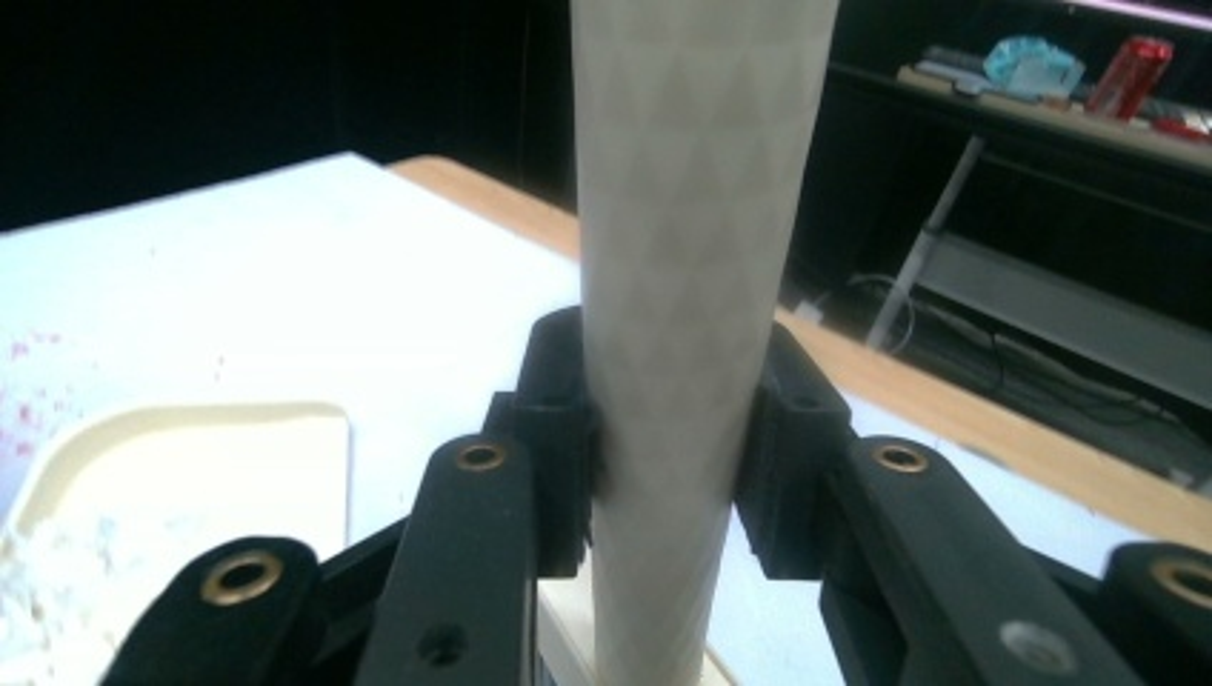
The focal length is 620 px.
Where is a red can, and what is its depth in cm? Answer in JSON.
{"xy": [1141, 58], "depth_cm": 89.0}
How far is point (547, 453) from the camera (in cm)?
7.9
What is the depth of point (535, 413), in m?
0.078
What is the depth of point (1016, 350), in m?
1.710
